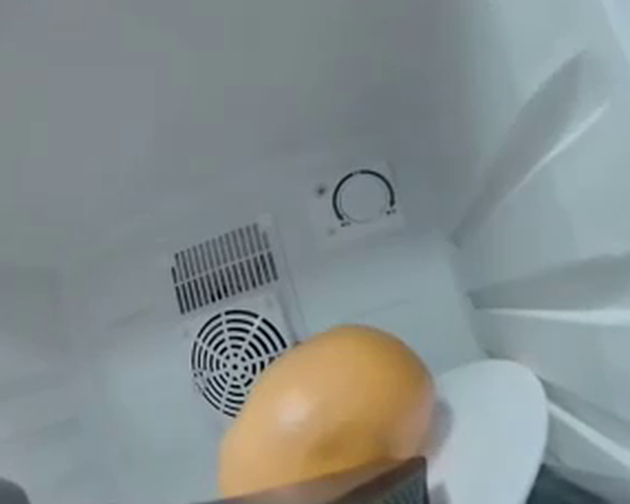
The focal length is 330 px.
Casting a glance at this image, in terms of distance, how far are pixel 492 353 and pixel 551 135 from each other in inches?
5.89

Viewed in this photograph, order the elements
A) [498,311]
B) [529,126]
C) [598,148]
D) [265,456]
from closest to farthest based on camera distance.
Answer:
[598,148]
[529,126]
[265,456]
[498,311]

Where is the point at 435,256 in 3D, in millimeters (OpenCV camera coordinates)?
(80, 2, 219)

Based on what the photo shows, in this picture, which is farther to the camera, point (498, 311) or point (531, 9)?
point (498, 311)

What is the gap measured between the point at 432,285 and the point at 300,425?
138mm

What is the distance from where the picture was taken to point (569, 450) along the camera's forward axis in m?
0.09

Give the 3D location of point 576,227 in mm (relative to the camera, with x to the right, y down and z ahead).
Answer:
(58, -8, 60)

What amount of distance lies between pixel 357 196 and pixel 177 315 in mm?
161

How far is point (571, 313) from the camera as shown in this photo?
7.0 centimetres

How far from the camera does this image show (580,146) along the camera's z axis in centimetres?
5.2

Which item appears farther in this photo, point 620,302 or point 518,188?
point 518,188

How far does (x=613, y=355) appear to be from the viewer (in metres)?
0.05

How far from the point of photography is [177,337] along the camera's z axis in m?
0.27

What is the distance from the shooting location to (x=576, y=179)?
0.06 metres

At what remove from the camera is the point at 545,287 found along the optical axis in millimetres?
83

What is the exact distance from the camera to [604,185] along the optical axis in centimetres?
4.7

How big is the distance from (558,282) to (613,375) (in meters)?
0.03

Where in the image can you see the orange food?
[320, 406]
